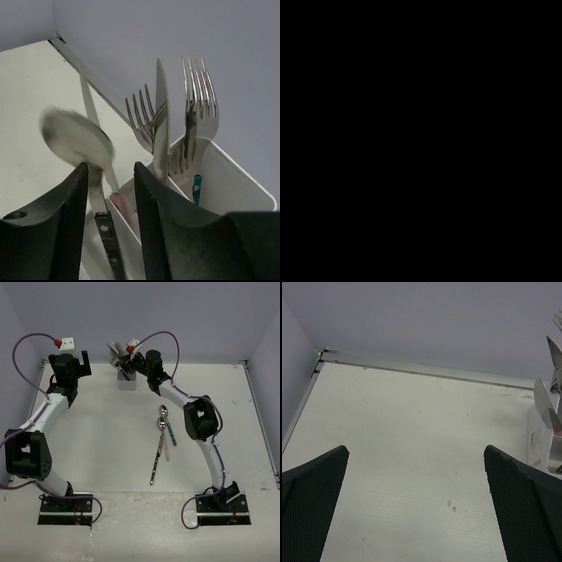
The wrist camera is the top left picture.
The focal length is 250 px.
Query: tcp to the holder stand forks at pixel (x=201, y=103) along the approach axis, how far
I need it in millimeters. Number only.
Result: 76
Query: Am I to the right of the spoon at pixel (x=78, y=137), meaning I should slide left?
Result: yes
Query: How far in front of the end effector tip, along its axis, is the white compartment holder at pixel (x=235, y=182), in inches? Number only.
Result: 0.9
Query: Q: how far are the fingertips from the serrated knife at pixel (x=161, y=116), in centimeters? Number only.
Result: 8.6
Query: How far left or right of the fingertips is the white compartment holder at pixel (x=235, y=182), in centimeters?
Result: 10.9 to the right
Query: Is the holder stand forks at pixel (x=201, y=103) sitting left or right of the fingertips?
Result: right
